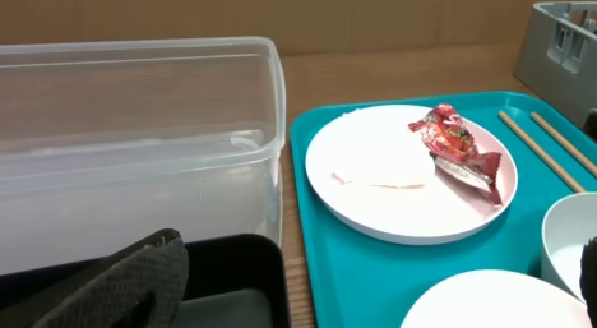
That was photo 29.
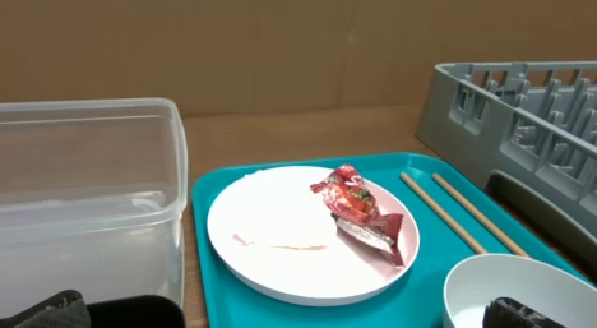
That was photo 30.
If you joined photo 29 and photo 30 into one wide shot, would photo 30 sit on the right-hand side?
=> yes
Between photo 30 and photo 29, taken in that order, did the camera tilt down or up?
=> down
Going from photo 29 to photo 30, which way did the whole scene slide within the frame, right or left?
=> left
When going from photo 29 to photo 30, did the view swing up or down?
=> up
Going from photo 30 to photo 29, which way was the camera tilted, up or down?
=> down
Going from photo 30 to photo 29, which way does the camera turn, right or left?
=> left
